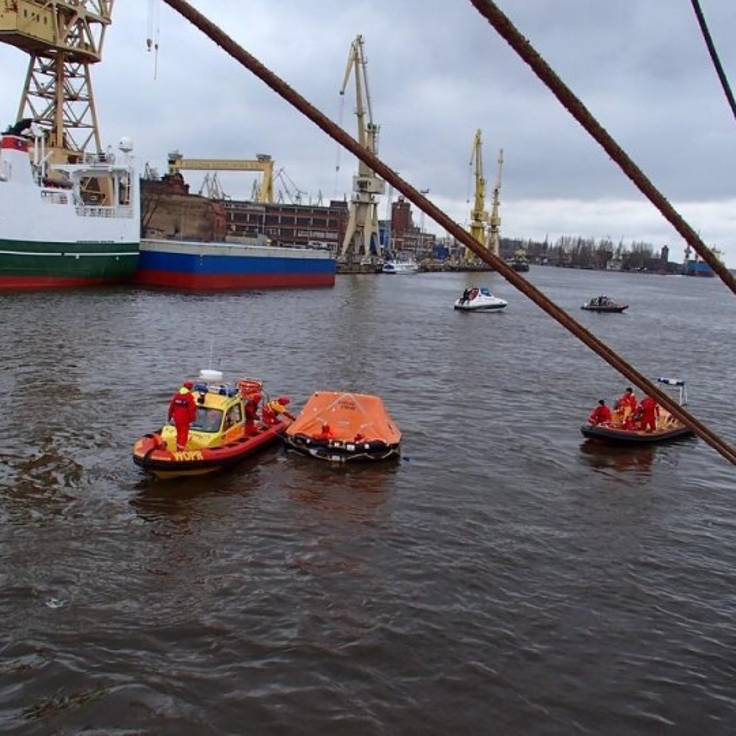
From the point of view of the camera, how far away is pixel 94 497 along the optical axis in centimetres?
1425

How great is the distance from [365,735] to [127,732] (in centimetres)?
280

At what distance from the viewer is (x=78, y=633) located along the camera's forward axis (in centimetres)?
965

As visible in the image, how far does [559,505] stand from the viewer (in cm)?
1583

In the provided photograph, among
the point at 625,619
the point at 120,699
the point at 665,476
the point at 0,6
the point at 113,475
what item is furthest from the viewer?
the point at 0,6

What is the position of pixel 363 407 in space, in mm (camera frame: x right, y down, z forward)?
(-109, 1069, 18324)

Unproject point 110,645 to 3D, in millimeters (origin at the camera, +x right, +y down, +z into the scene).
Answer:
(-3562, 3845, 9428)

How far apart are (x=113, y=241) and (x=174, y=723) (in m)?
51.7

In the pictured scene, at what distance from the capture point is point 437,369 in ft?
108

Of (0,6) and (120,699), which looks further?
(0,6)

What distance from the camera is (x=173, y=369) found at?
2772 centimetres

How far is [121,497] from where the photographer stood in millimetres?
14368

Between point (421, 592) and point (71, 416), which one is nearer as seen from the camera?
point (421, 592)

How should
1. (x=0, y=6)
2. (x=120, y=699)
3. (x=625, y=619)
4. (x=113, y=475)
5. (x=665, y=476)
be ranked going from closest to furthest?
(x=120, y=699), (x=625, y=619), (x=113, y=475), (x=665, y=476), (x=0, y=6)

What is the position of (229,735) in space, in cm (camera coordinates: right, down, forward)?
(-164, 434, 803)

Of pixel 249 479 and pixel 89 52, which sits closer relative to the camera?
pixel 249 479

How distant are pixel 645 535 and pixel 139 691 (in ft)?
34.8

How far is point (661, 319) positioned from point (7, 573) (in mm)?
73986

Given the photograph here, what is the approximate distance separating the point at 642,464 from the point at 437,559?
31.6ft

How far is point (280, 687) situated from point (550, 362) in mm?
31371

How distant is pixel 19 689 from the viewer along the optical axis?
856 centimetres

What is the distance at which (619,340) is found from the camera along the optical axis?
51.2 m

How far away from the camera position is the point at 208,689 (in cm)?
877
